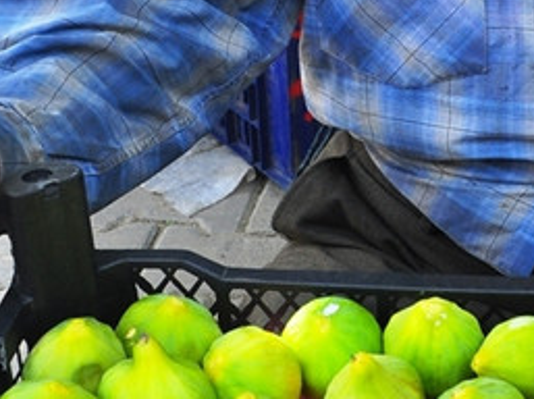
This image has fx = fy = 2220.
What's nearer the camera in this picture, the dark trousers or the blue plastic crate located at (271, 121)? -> dark trousers
